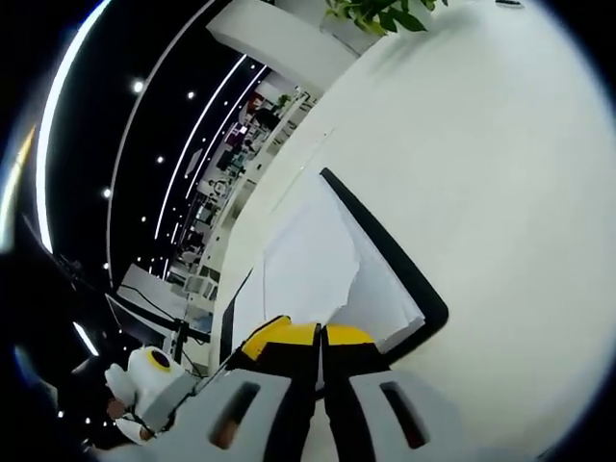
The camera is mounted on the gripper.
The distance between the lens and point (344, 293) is 169mm.
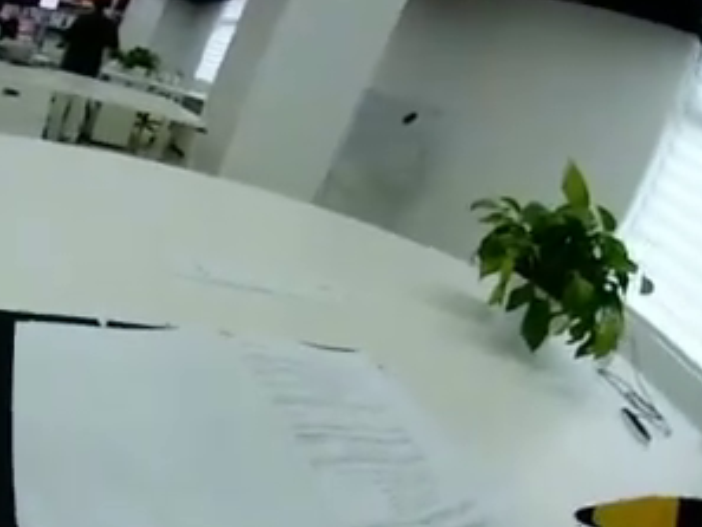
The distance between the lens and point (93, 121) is 4274mm.
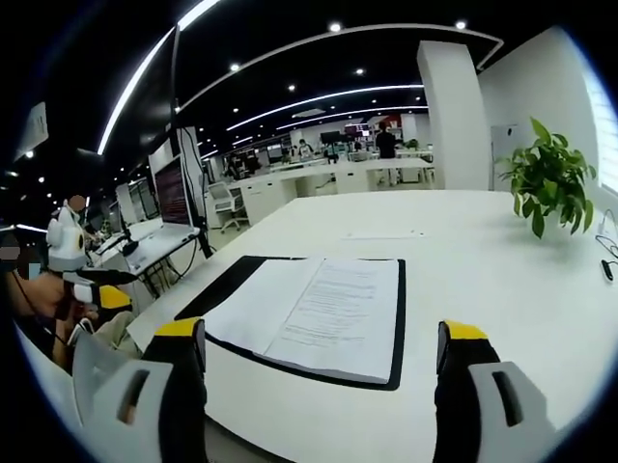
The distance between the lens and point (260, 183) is 2810mm.
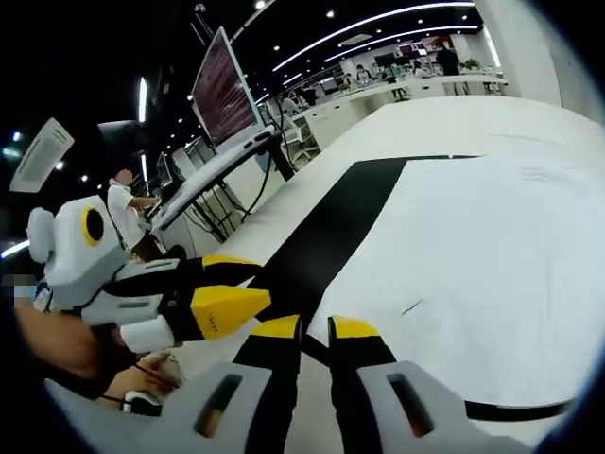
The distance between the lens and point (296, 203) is 342mm.
